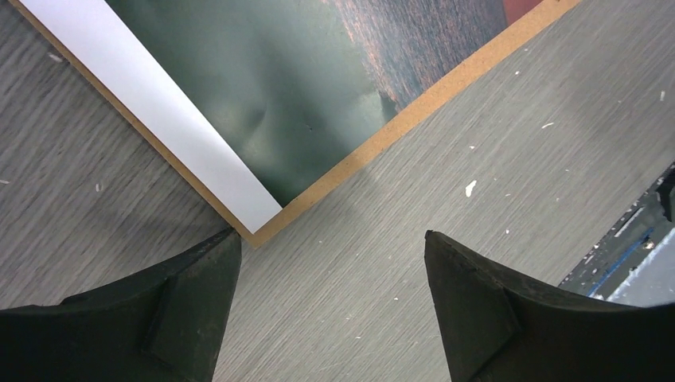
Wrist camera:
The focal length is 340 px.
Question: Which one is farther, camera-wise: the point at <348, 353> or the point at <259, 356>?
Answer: the point at <348, 353>

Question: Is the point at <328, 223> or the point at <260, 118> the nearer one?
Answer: the point at <260, 118>

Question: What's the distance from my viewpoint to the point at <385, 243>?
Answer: 194 millimetres

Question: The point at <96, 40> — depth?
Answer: 98 millimetres

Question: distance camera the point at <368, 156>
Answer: 156 millimetres

